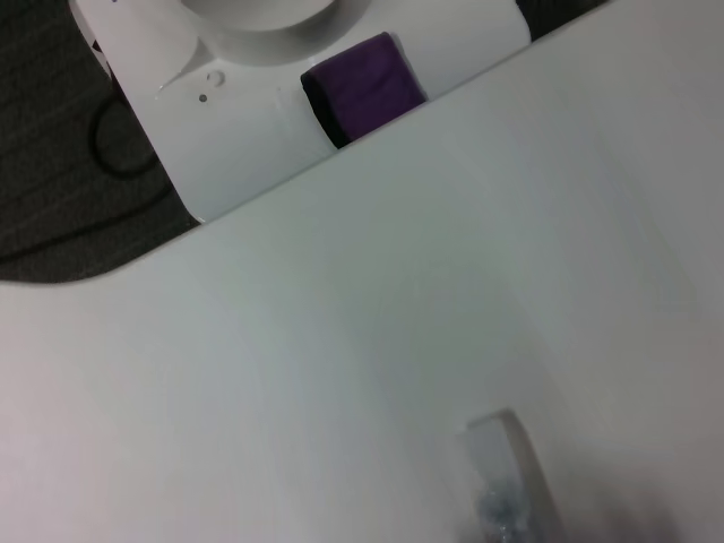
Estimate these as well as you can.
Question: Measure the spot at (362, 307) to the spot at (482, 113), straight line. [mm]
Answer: about 63 millimetres

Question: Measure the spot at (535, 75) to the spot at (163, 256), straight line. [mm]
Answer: about 116 millimetres

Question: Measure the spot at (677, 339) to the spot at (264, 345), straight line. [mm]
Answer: about 113 millimetres

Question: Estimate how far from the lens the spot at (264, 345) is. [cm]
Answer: about 19.2 centimetres

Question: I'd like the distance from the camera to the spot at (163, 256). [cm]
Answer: about 19.5 centimetres

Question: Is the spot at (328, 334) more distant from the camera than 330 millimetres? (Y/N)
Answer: N

